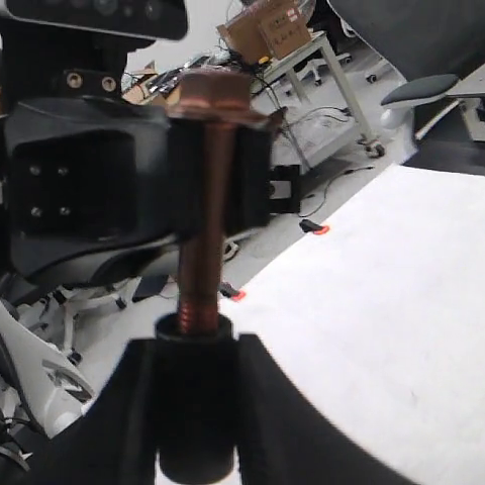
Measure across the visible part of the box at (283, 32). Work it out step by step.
Real span: about 22.7 cm
Opposite edges: (266, 41), (303, 22)
Span in pixels = sqrt((303 - 266)^2 + (41 - 22)^2) = 42 px
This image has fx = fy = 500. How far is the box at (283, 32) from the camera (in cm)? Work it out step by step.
Distance from the camera = focal length * real span / span in pixels = 500 * 22.7 / 42 = 270.2 cm
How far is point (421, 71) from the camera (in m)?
1.51
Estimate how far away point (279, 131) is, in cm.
296.4
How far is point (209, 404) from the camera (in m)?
0.10
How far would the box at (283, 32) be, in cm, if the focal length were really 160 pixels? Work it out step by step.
Distance from the camera = focal length * real span / span in pixels = 160 * 22.7 / 42 = 86.5 cm
